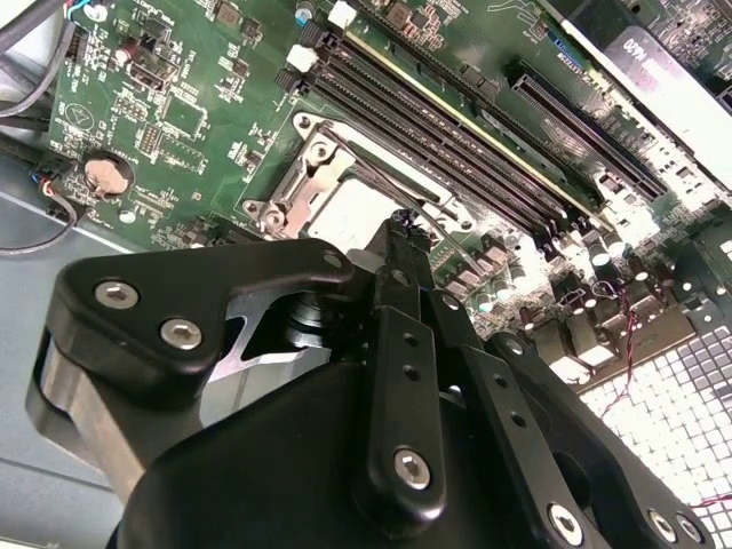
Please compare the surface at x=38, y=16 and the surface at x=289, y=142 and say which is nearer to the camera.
the surface at x=38, y=16
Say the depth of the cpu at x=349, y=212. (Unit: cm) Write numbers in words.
twenty-two centimetres
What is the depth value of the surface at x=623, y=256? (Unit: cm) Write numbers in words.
twenty-four centimetres
